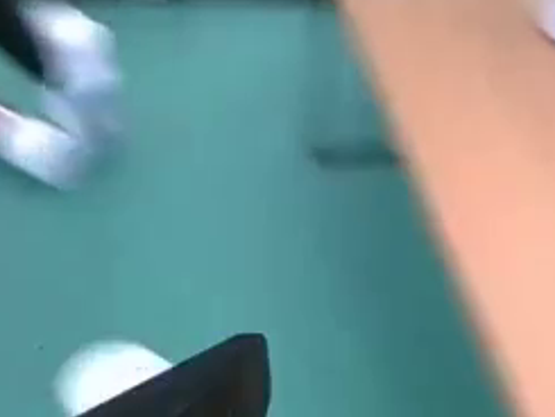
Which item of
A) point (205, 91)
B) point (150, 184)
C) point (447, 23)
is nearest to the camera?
point (447, 23)

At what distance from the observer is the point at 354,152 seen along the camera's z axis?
1.758 ft

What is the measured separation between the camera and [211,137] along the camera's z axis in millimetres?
541

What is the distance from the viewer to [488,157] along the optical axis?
317 millimetres

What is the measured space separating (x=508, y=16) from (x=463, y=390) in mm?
214

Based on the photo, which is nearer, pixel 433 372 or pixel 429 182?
pixel 429 182

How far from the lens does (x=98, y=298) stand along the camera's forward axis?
44.2 cm

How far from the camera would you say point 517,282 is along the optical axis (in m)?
0.266

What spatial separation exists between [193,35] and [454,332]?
33.8 centimetres

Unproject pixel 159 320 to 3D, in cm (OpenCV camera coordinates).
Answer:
(-6.3, 6.3, 43.1)

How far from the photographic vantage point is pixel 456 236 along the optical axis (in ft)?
0.926

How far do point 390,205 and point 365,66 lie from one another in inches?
5.86

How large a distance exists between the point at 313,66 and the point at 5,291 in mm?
288

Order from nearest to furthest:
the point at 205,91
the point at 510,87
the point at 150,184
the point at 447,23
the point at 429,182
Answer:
the point at 429,182
the point at 510,87
the point at 447,23
the point at 150,184
the point at 205,91

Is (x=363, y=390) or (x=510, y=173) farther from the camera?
(x=363, y=390)

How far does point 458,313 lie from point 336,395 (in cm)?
9.4

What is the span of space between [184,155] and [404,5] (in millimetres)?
194

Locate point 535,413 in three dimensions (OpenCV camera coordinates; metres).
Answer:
(0.084, 0.067, 0.227)

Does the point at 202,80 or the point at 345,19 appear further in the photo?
the point at 202,80

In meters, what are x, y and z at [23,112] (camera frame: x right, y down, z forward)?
(-0.152, -0.059, 0.502)

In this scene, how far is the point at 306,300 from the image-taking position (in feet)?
1.452

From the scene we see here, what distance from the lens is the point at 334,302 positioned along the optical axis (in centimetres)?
44.1

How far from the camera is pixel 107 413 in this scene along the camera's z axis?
8.2cm
